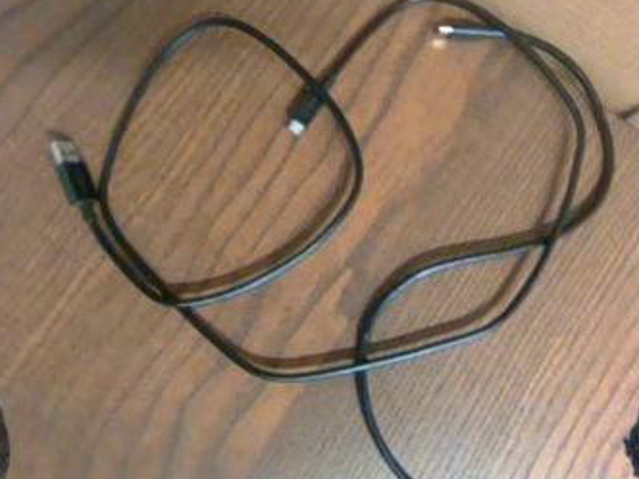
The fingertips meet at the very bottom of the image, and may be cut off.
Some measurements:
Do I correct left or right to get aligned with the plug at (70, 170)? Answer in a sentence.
The side of the gripper that the plug at (70, 170) is on is the left.
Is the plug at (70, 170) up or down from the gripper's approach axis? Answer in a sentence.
For pointing at the plug at (70, 170), the required vertical shift in the tool frame is down.
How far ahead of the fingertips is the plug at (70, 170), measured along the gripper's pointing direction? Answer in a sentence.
In the gripper's forward direction, the gap from the tips to the plug at (70, 170) measures 22.6cm.
